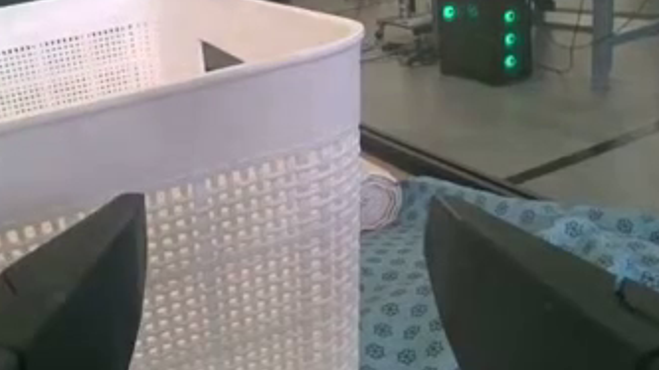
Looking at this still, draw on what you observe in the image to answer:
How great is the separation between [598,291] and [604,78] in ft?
13.046

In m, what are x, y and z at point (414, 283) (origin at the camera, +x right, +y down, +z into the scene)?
(0.051, 0.061, 0.426)

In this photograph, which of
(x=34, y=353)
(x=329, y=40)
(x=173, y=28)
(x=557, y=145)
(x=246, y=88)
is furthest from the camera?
(x=557, y=145)

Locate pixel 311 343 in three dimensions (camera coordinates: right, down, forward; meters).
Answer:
(-0.006, 0.046, 0.194)

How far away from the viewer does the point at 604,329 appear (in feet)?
0.223

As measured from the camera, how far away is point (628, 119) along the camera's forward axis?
3186 mm

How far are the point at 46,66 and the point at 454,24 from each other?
383.5cm

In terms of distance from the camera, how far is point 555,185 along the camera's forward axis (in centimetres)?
264.4

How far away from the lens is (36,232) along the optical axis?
13.4 centimetres

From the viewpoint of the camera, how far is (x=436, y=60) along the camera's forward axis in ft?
14.047

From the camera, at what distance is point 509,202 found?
0.445 meters

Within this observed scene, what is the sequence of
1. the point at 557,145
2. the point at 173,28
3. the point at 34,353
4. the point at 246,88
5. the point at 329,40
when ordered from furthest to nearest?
the point at 557,145 > the point at 173,28 > the point at 329,40 > the point at 246,88 > the point at 34,353

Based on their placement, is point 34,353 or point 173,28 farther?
point 173,28

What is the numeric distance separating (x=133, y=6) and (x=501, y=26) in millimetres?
3667

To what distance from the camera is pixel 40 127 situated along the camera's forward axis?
0.410 feet

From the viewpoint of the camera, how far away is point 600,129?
10.237 feet

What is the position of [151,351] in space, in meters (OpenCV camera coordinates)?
(-0.046, 0.043, 0.164)

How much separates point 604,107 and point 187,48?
3.322 metres

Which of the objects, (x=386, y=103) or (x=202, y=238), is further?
(x=386, y=103)

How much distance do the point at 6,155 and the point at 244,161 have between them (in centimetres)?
5.5

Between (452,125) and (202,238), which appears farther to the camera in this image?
(452,125)

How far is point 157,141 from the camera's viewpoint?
0.141 m

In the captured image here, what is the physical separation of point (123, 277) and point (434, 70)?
170.14 inches
